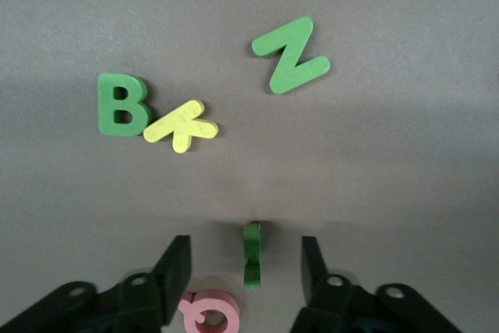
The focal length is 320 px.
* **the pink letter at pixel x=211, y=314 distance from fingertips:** 2.0 inches
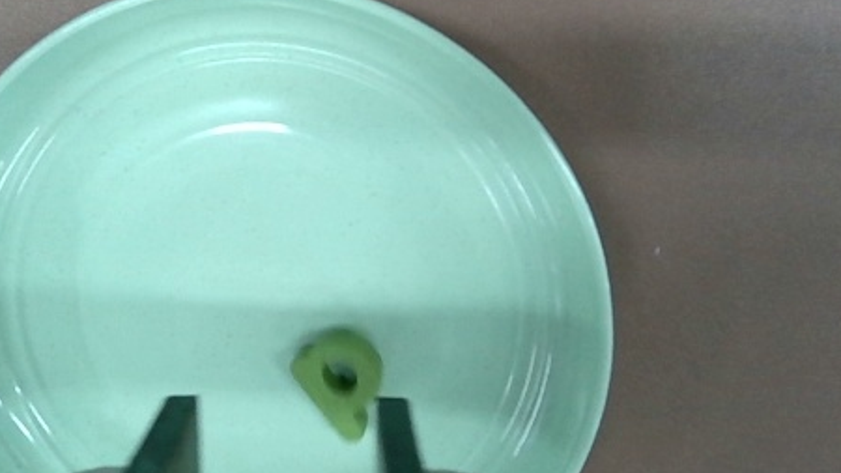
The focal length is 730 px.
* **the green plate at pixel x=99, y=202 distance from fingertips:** 4.0 inches
